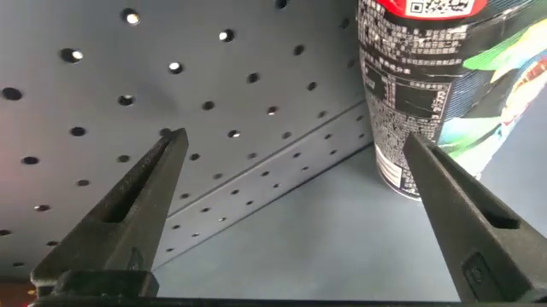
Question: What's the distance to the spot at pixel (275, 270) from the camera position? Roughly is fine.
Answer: 0.20 meters

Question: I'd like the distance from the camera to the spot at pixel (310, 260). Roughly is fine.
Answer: 0.20 meters

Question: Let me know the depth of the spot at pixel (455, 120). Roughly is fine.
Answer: 0.11 meters

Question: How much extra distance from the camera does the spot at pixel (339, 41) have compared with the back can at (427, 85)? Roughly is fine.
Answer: 0.04 meters

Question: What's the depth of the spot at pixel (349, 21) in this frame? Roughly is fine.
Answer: 0.13 meters

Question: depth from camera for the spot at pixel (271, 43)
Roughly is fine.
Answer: 0.13 meters

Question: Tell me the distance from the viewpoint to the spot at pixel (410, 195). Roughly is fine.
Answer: 0.19 meters

